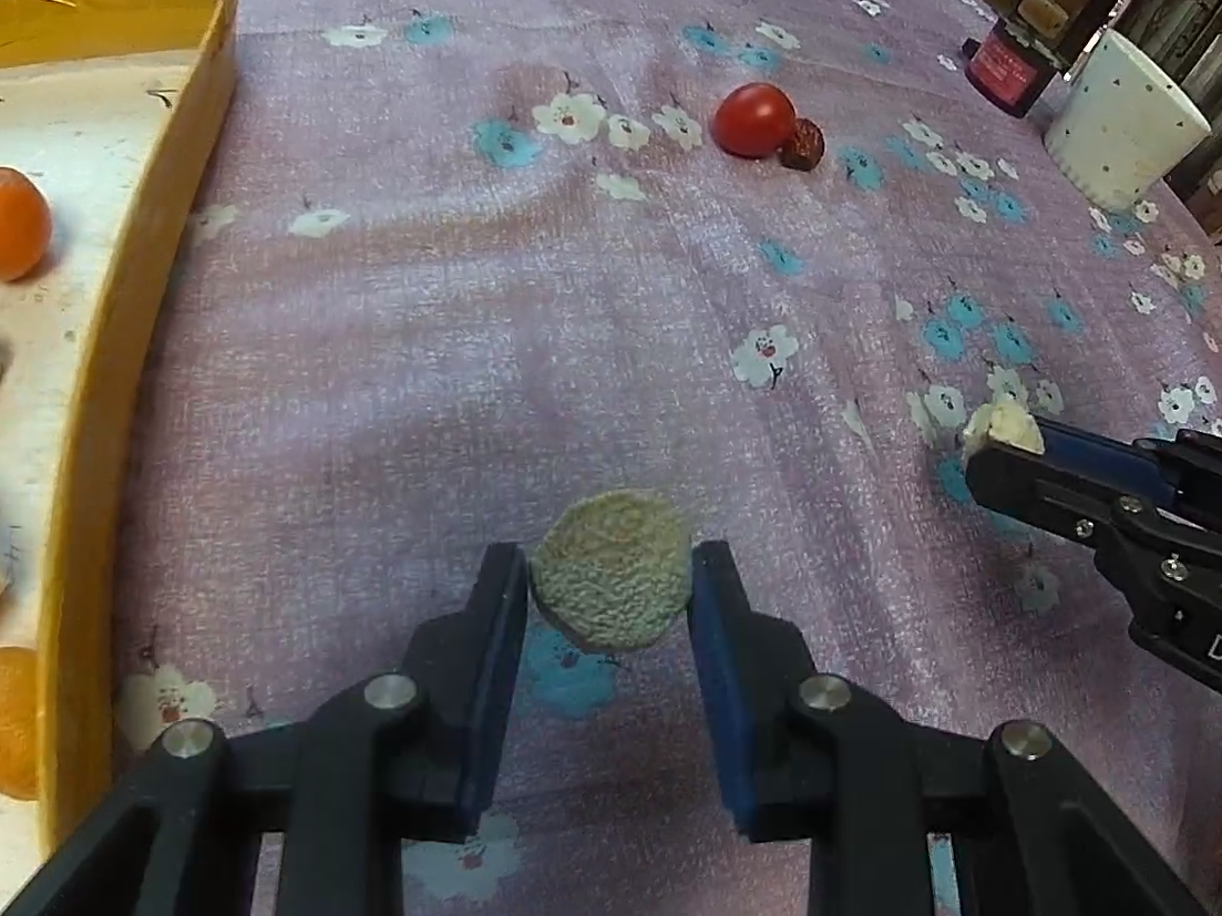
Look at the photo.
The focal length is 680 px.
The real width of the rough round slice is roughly 2.9 cm.
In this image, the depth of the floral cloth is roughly 18.7 cm.
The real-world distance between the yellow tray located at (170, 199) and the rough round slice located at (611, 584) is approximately 15.5 cm.
